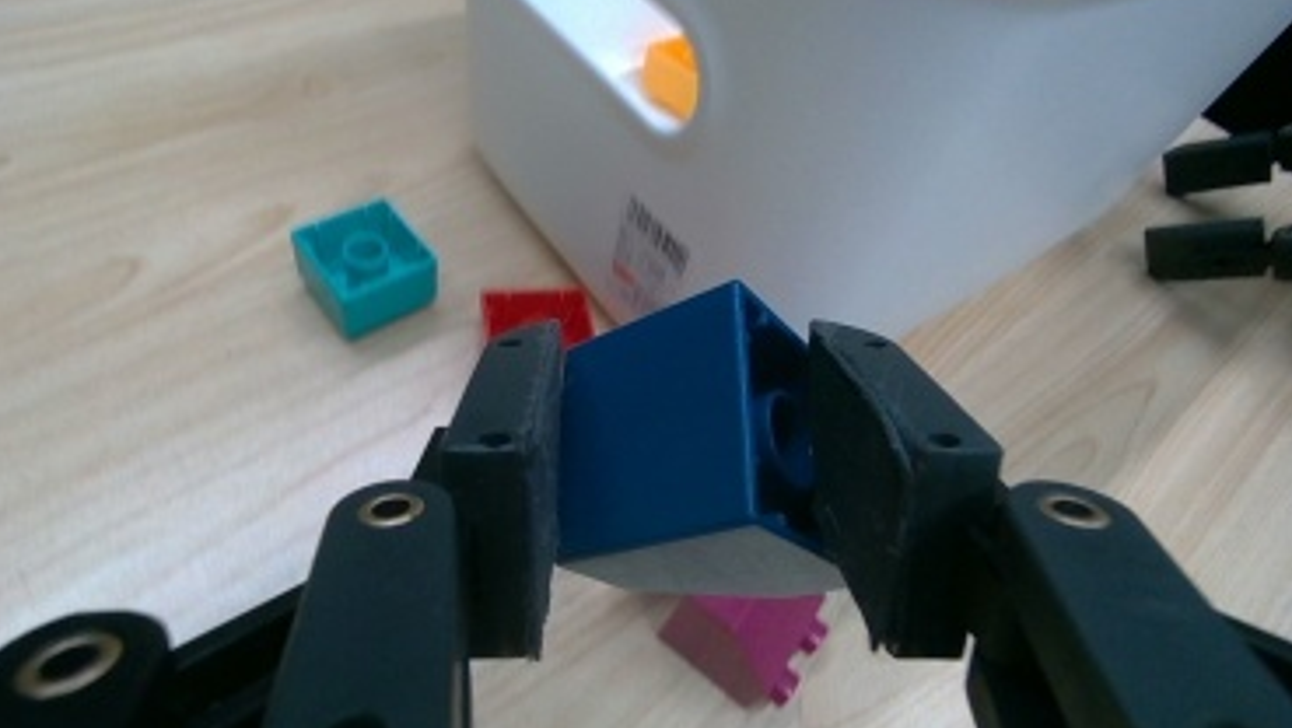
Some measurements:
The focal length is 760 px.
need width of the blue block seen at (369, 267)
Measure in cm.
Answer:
3.5 cm, roughly.
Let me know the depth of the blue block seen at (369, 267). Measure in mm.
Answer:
225 mm or so.
